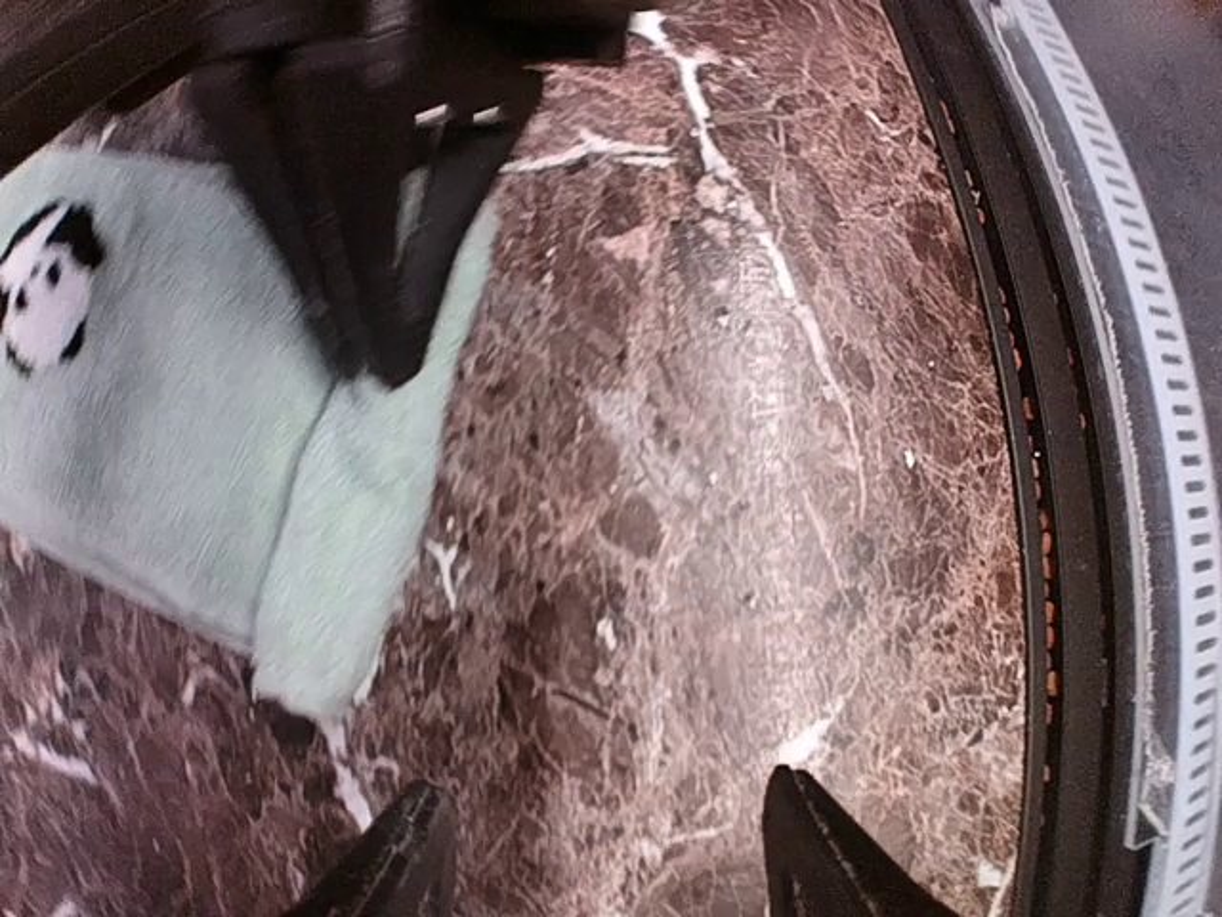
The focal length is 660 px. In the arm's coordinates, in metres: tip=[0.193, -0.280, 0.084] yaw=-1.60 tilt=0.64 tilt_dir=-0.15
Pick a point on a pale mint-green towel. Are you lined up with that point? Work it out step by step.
Pale mint-green towel: at (193, 463)
Where the gripper would land if lowered vertically: (585, 725)
Gap right in the picture ≈ -0.108 m
Gap up in the picture ≈ 0.067 m
Picture right, in the arm's axes = (cos(yaw), sin(yaw)) = (cos(-1.60), sin(-1.60)) = (-0.029, -1.000)
Picture up, in the arm's axes = (-sin(yaw), cos(yaw)) = (1.000, -0.029)
Move = gap right * picture right + gap up * picture up = -0.108 * (-0.029, -1.000) + 0.067 * (1.000, -0.029) = (0.070, 0.106) m
Goal = tip + move = (0.193, -0.280) + (0.070, 0.106) = (0.263, -0.174) m
Length of the move = sqrt(0.070^2 + 0.106^2) = 0.127 m
Lined up (within 0.02 m)? 0.127 >= 0.02, so no
